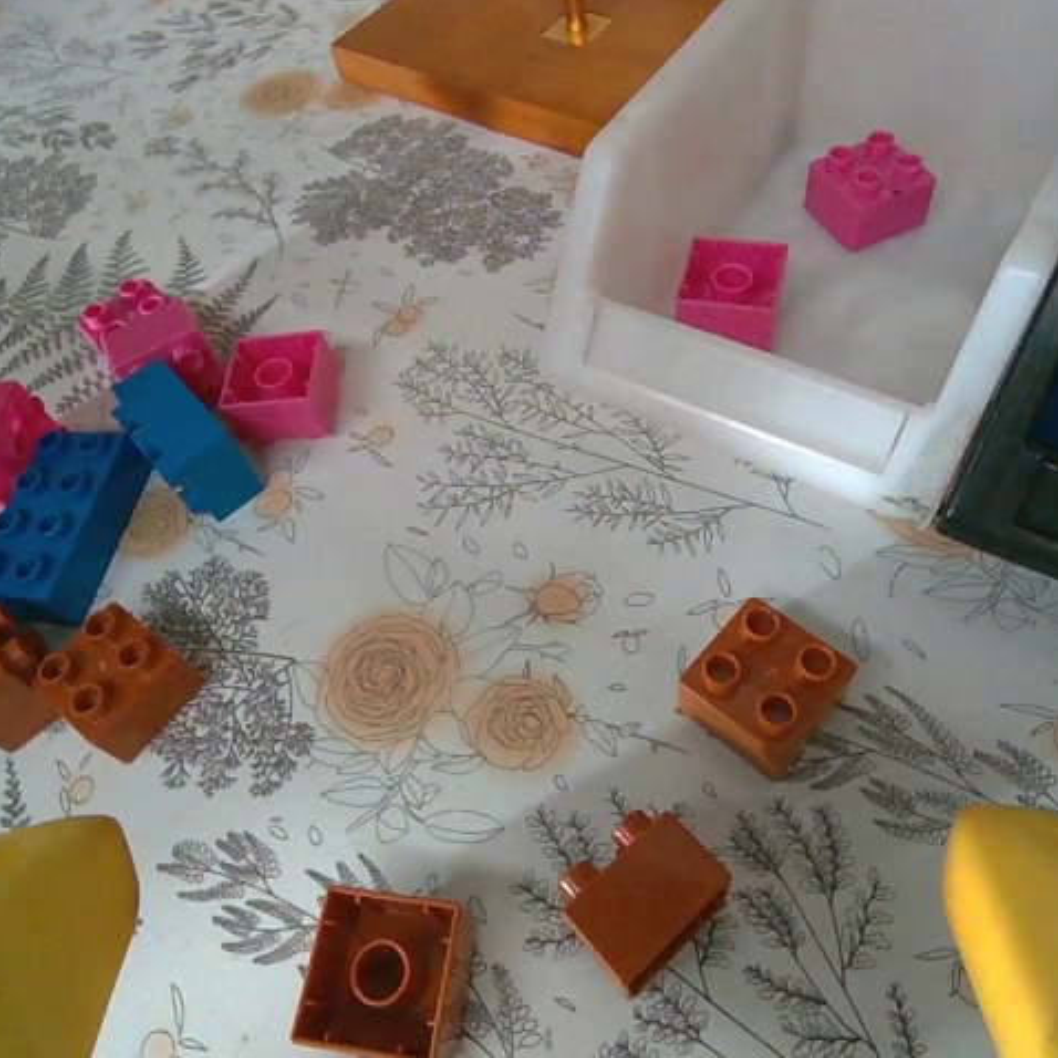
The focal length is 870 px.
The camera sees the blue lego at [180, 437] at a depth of 26.7 cm.
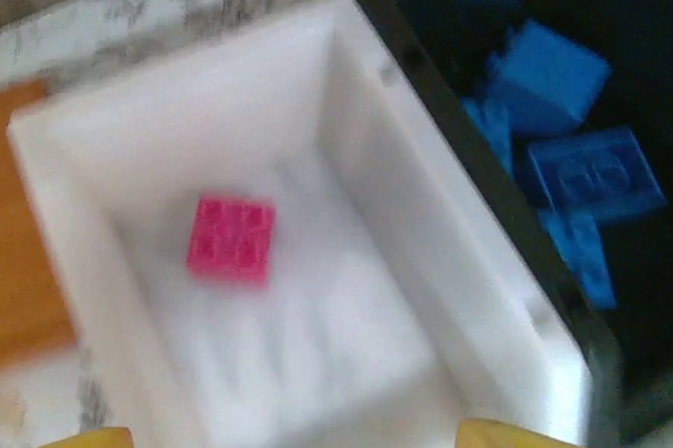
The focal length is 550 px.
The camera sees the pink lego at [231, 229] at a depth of 21.7 cm.
